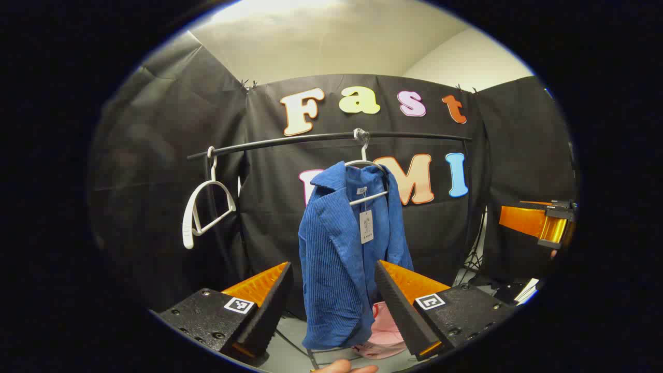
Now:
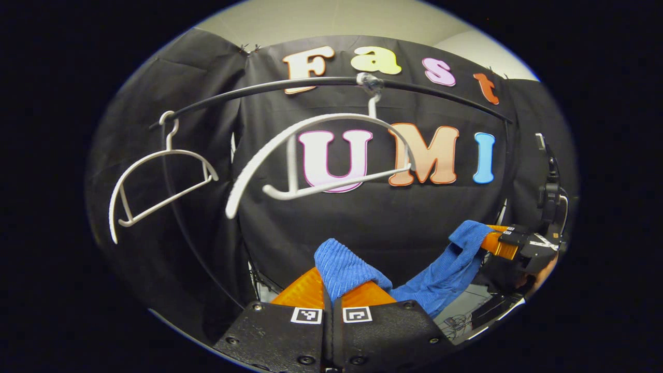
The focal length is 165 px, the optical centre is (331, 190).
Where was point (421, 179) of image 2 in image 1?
[404, 202]
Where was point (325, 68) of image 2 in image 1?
[317, 111]
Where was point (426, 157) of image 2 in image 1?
[405, 183]
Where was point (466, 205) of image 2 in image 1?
[447, 217]
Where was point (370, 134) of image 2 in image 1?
hidden
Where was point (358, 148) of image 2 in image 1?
hidden
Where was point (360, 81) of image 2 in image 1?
[356, 136]
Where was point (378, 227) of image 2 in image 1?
hidden
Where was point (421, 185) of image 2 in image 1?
[405, 207]
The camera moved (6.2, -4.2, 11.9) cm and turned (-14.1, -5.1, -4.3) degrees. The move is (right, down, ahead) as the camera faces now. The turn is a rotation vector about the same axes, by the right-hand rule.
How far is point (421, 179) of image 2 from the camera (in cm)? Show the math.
In image 1: (404, 202)
Lens distortion: too large to triangulate
Estimated depth ≈ 62.5 cm
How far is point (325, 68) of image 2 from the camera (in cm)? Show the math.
In image 1: (317, 111)
Lens distortion: too large to triangulate
Estimated depth ≈ 56.3 cm
